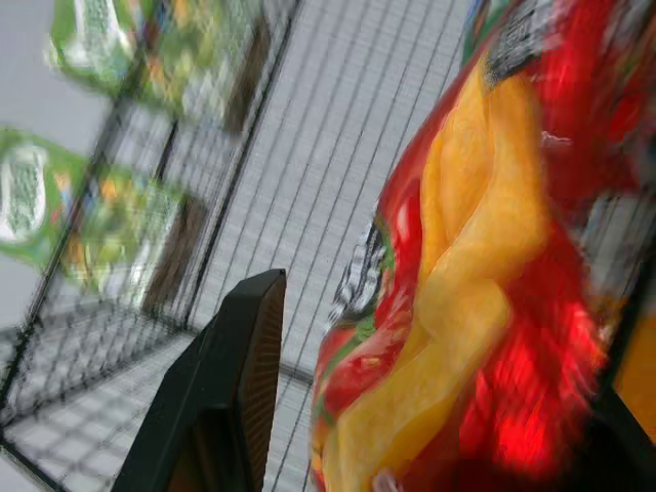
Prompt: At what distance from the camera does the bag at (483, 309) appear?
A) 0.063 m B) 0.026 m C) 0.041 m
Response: A

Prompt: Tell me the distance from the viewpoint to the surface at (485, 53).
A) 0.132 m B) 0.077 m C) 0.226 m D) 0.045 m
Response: B

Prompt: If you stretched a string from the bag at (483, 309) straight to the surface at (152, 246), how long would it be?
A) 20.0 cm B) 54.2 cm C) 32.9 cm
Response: A

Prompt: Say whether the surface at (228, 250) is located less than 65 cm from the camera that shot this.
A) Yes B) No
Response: A

